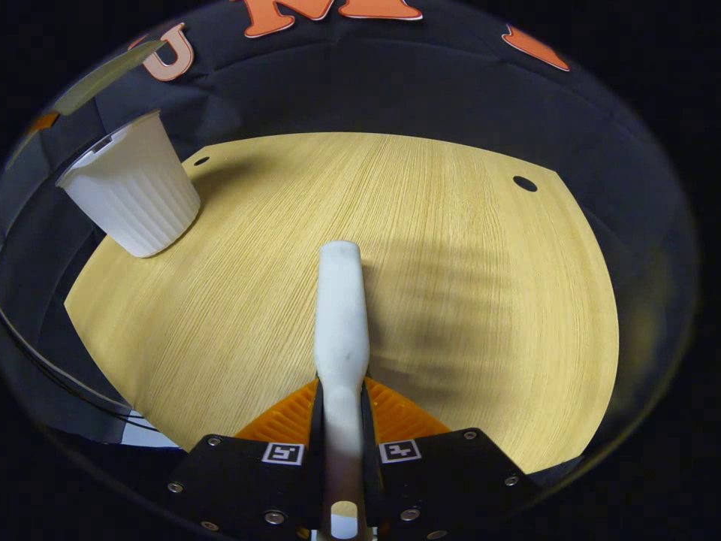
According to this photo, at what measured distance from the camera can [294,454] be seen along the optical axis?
6.0cm

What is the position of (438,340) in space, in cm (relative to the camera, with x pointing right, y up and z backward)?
(7.1, -7.0, -20.0)

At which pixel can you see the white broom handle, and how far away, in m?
(340, 315), 0.143 m

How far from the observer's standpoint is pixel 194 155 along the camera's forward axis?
475 millimetres

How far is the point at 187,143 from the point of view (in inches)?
18.72

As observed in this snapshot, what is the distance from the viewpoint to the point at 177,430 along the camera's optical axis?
0.448ft

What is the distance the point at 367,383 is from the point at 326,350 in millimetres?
34

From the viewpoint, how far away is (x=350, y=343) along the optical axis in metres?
0.133

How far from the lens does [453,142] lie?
396 mm

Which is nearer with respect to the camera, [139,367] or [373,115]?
[139,367]

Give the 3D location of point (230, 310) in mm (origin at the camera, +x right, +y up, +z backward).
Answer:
(-133, -47, -219)

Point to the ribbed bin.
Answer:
[133, 195]

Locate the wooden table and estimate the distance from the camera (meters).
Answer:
[466,270], 0.239 meters

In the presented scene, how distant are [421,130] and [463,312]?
399 millimetres

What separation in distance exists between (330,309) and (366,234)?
0.477ft

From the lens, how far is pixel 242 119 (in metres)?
0.409

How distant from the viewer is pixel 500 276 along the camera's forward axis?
0.767ft

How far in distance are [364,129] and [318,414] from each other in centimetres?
51.9

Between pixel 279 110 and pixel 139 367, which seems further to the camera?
pixel 279 110

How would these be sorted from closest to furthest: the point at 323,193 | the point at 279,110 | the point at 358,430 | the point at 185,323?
the point at 358,430 < the point at 185,323 < the point at 323,193 < the point at 279,110
